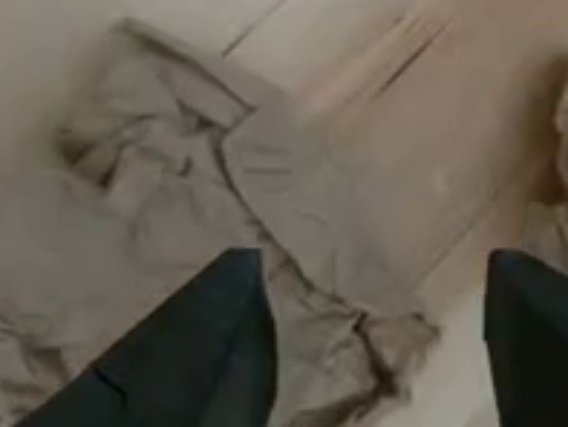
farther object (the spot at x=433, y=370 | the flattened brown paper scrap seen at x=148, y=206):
the spot at x=433, y=370
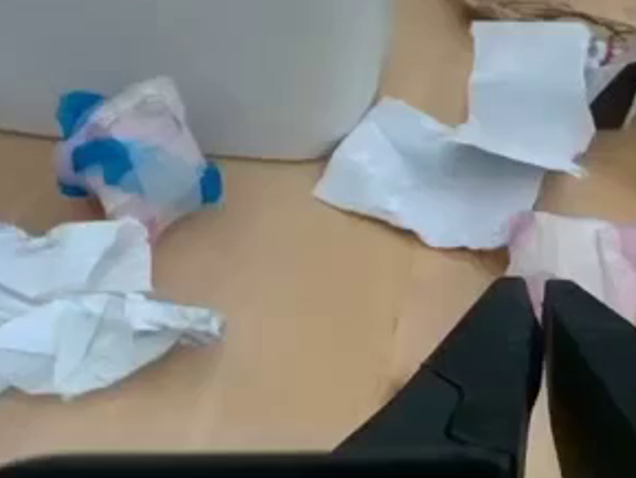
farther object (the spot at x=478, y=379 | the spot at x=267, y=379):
the spot at x=267, y=379
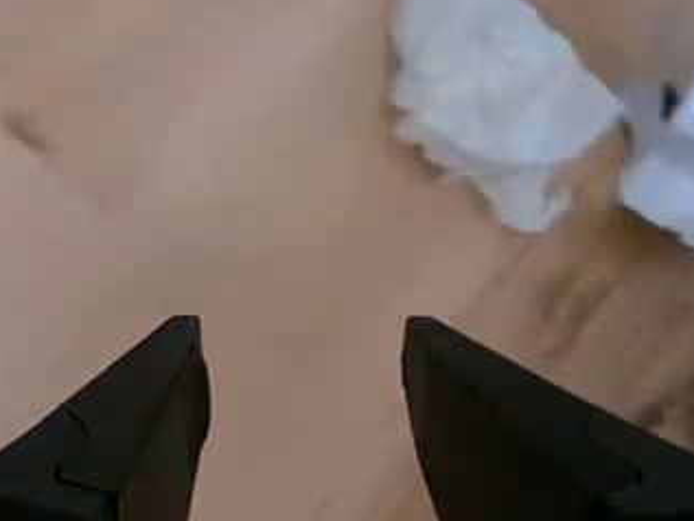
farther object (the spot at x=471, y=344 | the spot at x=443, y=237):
the spot at x=443, y=237
